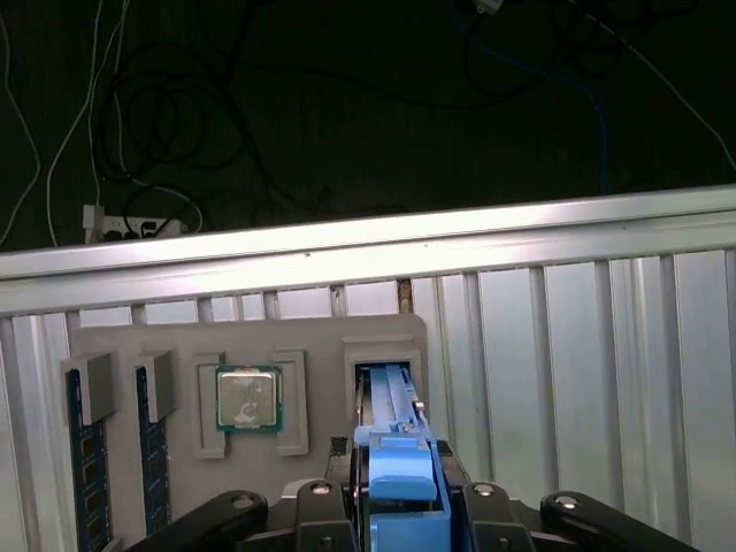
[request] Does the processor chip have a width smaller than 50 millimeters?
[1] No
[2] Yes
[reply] 2
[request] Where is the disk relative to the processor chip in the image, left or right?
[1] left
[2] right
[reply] 2
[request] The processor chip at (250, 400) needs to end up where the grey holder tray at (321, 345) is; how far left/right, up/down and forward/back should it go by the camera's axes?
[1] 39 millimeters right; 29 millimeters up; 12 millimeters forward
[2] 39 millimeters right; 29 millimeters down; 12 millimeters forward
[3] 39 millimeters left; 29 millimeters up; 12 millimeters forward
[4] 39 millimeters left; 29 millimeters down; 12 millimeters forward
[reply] 1
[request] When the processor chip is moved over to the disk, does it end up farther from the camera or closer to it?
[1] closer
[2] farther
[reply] 1
